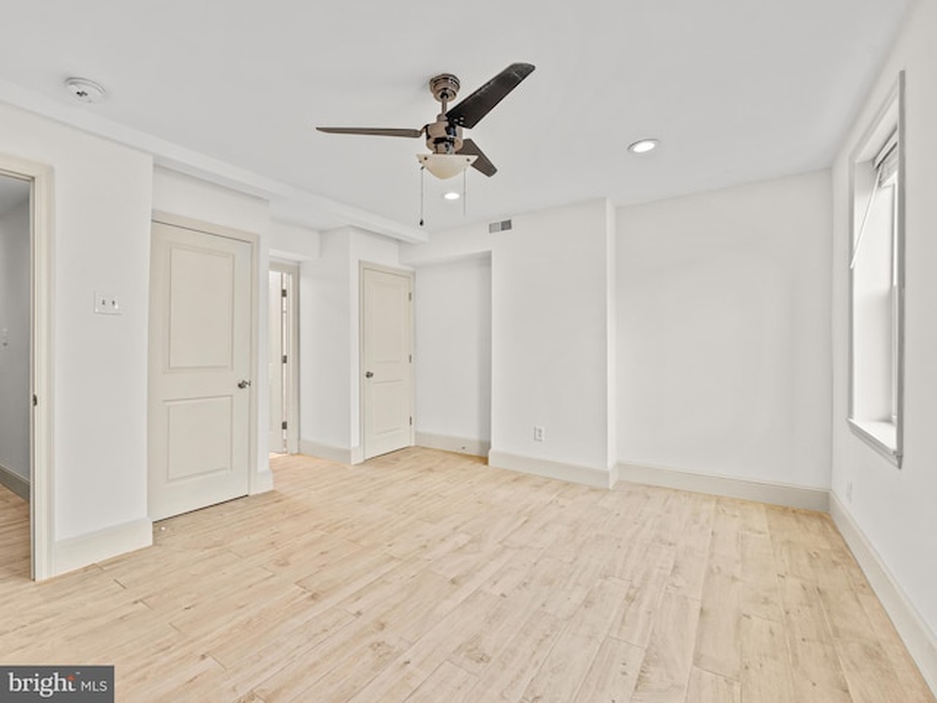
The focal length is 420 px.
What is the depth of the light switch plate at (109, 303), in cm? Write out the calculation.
Opposite edges: (93, 303), (120, 303)
Real size: about 15.4 cm
Apparent size = 120 - 93 = 27 px
Distance from the camera = focal length * real size / apparent size = 420 * 15.4 / 27 = 239.6 cm
